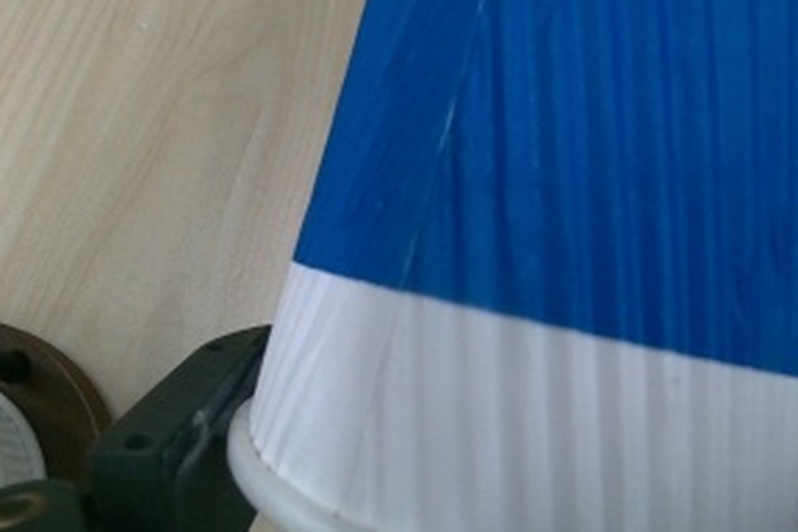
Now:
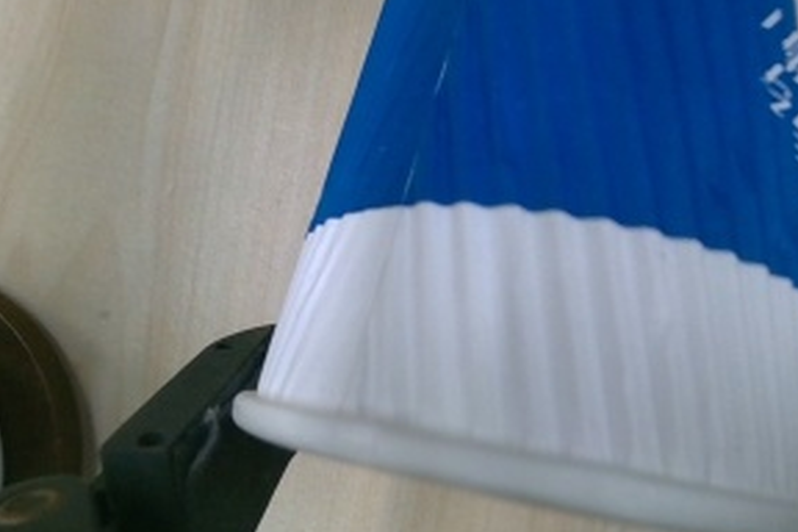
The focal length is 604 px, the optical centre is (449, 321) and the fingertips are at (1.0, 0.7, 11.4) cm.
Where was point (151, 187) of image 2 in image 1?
[220, 270]
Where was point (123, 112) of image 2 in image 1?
[204, 205]
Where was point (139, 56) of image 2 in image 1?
[225, 160]
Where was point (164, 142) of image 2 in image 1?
[238, 233]
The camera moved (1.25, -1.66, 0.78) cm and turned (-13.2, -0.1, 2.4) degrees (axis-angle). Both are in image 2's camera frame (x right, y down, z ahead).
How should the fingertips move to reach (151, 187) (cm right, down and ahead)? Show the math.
In image 1: (220, 270)
Lens distortion: small
Corrected for the turn = (220, 270) rotated by (13.2, 0.1, -2.4) degrees = (206, 135)
Parallax in x = 206 - 151 = 55 px
Pixels from centre = 206 - 449 = -243 px
Depth = (focal length · move right - pixels from centre · move ahead) / parallax = (604 · 1.25 - (-243) · 0.78) / 55 = (755 - (-189.54)) / 55 = 944.54 / 55 = 17.2 cm
Right of the camera = (x - centre x) · depth / focal length = (151 - 449) · 17.2 / 604 = -8.5 cm
Down from the camera = (y - centre y) · depth / focal length = (187 - 321) · 17.2 / 604 = -3.8 cm
Offset = (right, down, depth) - fingertips = (-8.5, -3.8, 17.2) - (1.0, 0.7, 11.4) = (-9.5, -4.5, 5.8) cm
If I closed now, would that point be between the fingertips? no
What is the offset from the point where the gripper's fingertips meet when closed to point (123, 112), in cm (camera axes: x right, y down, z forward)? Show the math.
In image 1: (204, 205)
Lens distortion: small
Corrected for the turn = (204, 205) rotated by (13.2, 0.1, -2.4) degrees = (179, 63)
Parallax in x = 179 - 123 = 56 px
Pixels from centre = 179 - 449 = -270 px
Depth = (focal length · move right - pixels from centre · move ahead) / parallax = (604 · 1.25 - (-270) · 0.78) / 56 = (755 - (-210.6)) / 56 = 965.6 / 56 = 17.2 cm
Right of the camera = (x - centre x) · depth / focal length = (123 - 449) · 17.2 / 604 = -9.3 cm
Down from the camera = (y - centre y) · depth / focal length = (112 - 321) · 17.2 / 604 = -6.0 cm
Offset = (right, down, depth) - fingertips = (-9.3, -6.0, 17.2) - (1.0, 0.7, 11.4) = (-10.3, -6.7, 5.8) cm
If I closed now, would that point be between the fingertips? no
